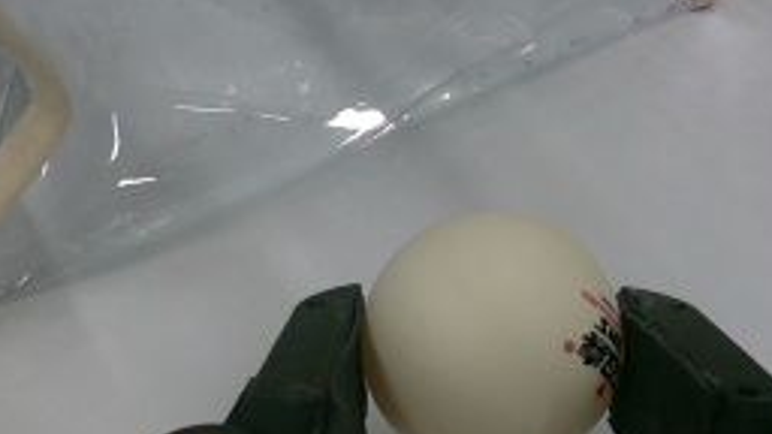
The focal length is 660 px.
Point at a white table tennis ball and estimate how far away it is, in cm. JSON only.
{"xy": [493, 345], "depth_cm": 7.5}
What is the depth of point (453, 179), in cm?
17.6
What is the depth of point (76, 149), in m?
0.173
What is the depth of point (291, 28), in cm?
20.1
